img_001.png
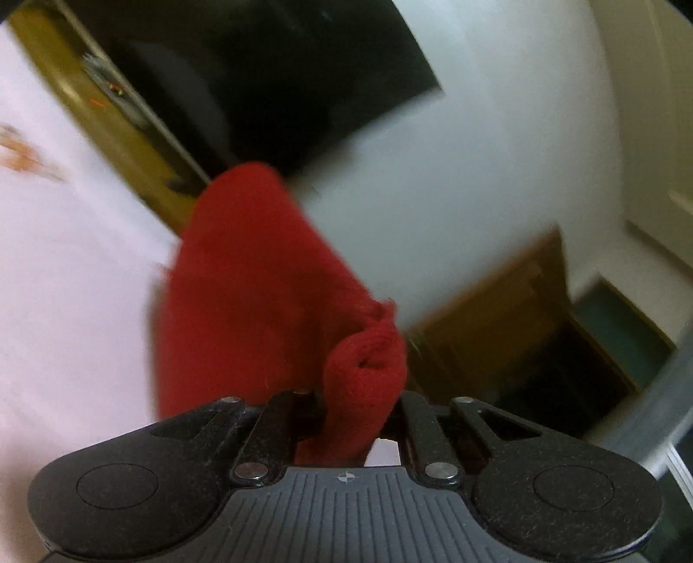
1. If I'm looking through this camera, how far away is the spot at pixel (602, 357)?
About 1.69 m.
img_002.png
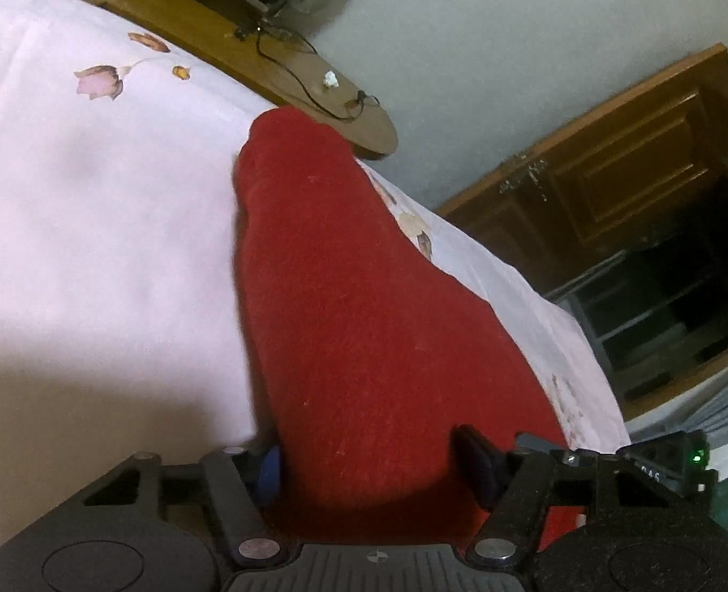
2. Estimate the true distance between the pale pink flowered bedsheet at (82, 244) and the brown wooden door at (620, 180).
About 1.70 m.
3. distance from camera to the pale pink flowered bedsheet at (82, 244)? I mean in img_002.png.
About 0.10 m.
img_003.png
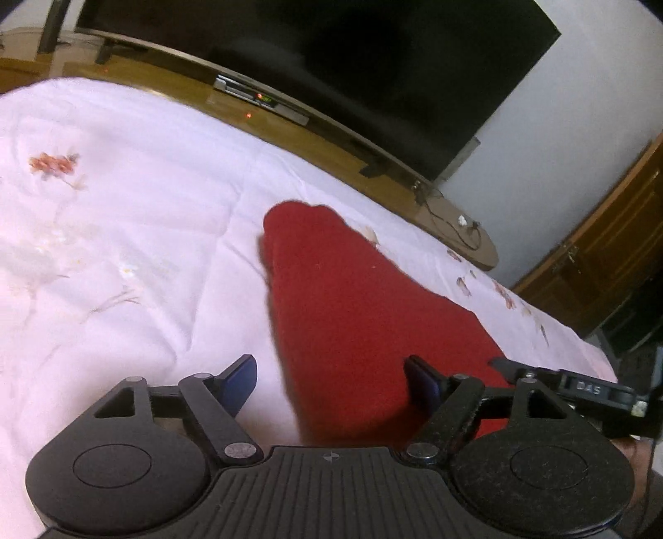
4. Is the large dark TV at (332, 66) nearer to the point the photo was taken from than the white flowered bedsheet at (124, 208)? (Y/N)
N.
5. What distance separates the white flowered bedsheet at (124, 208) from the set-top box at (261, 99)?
About 0.68 m.
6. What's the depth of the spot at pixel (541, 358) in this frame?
About 0.42 m.
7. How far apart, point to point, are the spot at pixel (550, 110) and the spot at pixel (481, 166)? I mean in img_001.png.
About 0.53 m.
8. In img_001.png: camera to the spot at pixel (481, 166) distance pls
About 1.23 m.
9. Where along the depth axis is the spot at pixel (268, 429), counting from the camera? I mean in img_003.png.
About 0.12 m.
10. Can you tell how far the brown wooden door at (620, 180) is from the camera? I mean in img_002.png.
About 1.32 m.
